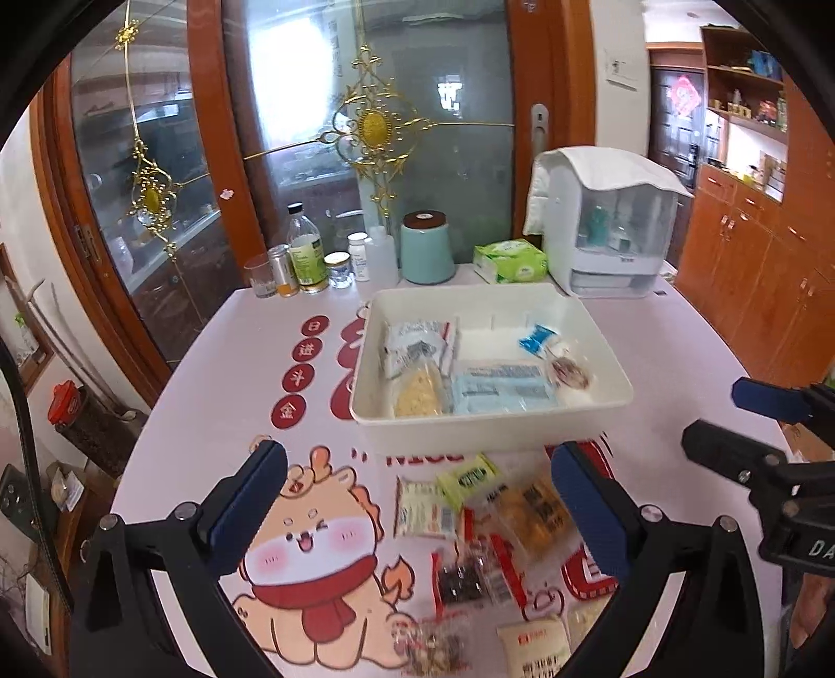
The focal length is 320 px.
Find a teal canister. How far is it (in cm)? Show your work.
Location: (427, 253)
Endpoints: (400, 249), (450, 246)
Size in pixels = √((450 − 400)² + (249 − 246)²) = 50 px
True size ≈ 10.1 cm
Distance = focal length × true size / size in pixels = 320 × 10.1 / 50 = 64.6 cm
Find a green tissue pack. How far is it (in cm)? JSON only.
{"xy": [509, 261], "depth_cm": 59.8}
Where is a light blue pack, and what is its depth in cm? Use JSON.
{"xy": [500, 388], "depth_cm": 38.7}
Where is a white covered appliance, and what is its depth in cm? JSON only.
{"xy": [608, 224], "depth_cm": 49.1}
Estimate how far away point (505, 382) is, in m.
0.399
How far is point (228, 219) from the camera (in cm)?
61.8
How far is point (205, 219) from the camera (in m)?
0.662
